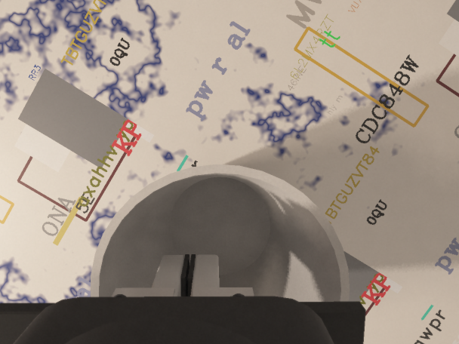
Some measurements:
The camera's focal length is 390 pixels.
Next target pixel (x=431, y=168): what gripper-frame move gets the fingertips there? [cm] A rough figure will do.
13 right, 3 up and 6 forward
Next target pixel (x=448, y=184): what gripper-frame move gets the fingertips there? [cm] A rough figure will do.
15 right, 2 up and 6 forward
Next target pixel (x=414, y=116): what gripper-frame move gets the fingertips there? [cm] A rough figure will do.
12 right, 6 up and 6 forward
How far ahead of the fingertips is the cup, measured along the gripper's pointing direction? [cm] A rough figure will do. Leave out the unit.
6
In this wrist-cam shot, is the cup on the left or the right side of the fingers?
right
